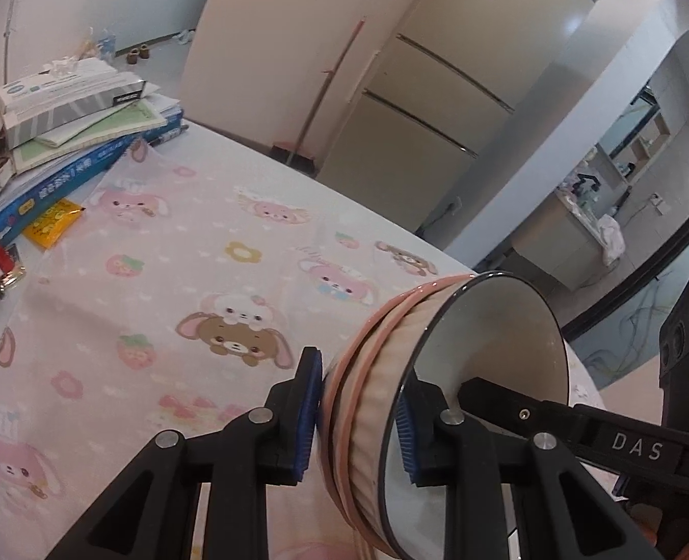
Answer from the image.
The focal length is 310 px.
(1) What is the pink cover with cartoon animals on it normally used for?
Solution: It is normally used to protect and decorate a tabletop.
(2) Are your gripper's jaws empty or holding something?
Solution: They are holding a stack of round dishes by the rim.
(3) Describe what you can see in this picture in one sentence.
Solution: Black gripper jaws hold a stack of round dishes by the rim above a table with a pink cartoon-print cover, with books and papers at the left and a sink area in the background at the right.
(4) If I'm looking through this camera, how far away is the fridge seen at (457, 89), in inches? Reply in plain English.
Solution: Estimated at 36.1 inches.
